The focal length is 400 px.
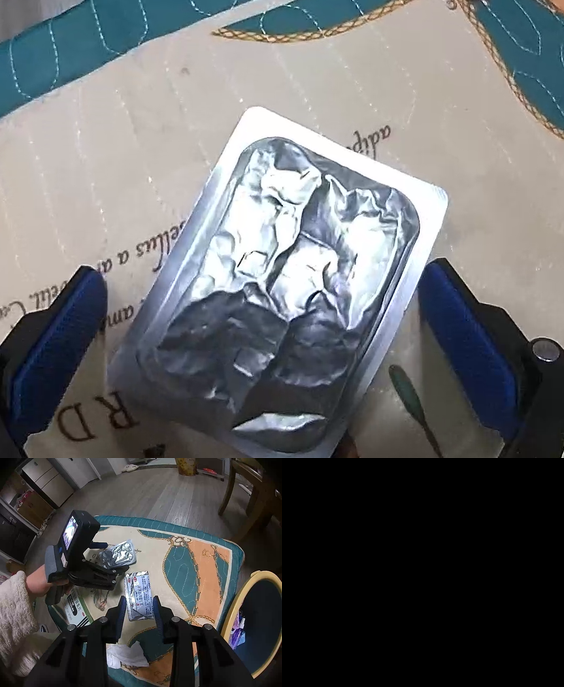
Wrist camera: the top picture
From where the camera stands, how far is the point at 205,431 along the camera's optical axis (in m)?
0.107

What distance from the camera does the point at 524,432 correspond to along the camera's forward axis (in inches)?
2.16

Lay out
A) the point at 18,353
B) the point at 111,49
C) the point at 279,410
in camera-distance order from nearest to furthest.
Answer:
1. the point at 18,353
2. the point at 279,410
3. the point at 111,49

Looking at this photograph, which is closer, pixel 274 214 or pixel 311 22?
pixel 274 214

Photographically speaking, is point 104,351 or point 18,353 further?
point 104,351

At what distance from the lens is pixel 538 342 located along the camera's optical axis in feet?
0.247

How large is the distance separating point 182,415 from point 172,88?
10.4 centimetres

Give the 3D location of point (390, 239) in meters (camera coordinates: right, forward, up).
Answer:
(0.031, 0.112, -0.004)

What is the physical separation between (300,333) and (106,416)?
0.216 ft

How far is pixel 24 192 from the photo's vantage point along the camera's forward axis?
0.382ft

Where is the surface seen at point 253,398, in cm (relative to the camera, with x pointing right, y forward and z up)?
(-0.7, 10.4, -4.7)

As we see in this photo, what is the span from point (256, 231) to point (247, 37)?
7.0 cm

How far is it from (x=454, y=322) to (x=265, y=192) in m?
0.063

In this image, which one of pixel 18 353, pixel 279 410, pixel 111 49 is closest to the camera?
pixel 18 353

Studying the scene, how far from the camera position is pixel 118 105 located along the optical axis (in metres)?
0.122

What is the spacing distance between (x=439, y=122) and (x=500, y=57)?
4.5 centimetres

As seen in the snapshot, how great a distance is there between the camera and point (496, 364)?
0.075m

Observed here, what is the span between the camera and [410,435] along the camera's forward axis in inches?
4.32

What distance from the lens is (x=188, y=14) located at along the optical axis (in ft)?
0.422

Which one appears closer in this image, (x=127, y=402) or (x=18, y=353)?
(x=18, y=353)

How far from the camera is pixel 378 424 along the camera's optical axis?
0.110m

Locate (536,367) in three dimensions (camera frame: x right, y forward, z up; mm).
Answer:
(53, 69, -31)

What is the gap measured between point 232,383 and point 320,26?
121 millimetres
